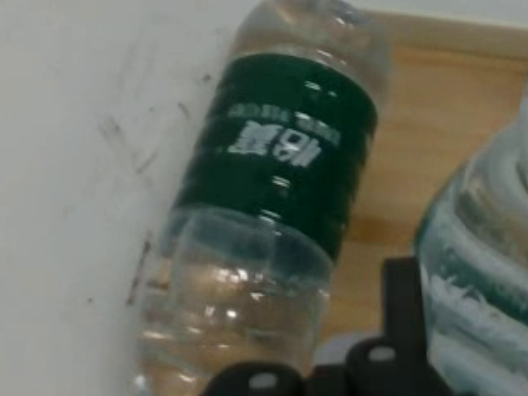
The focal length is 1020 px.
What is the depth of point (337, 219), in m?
0.35
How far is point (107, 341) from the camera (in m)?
0.38
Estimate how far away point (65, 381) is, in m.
0.37
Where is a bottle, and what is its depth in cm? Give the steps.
Pixel: (236, 290)
Edge pixels: (174, 203), (339, 248)
Size in pixels = sqrt((339 - 174)^2 + (248 - 203)^2) = 171 px
Physical size ≈ 5.8 cm
Distance = focal length * physical size / size in pixels = 1020 * 5.8 / 171 = 34.6 cm
